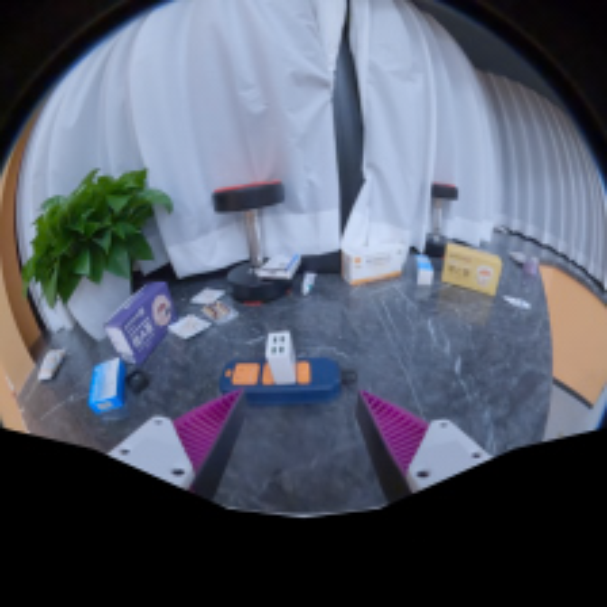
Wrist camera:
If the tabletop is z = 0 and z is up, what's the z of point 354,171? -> 28.4 cm
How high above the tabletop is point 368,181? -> 25.9 cm
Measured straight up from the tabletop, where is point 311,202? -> 20.6 cm
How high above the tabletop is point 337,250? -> 7.9 cm
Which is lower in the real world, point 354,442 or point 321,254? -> point 354,442
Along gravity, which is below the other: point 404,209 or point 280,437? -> point 280,437
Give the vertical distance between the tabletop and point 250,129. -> 40.7 cm
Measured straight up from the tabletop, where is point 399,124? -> 43.4 cm
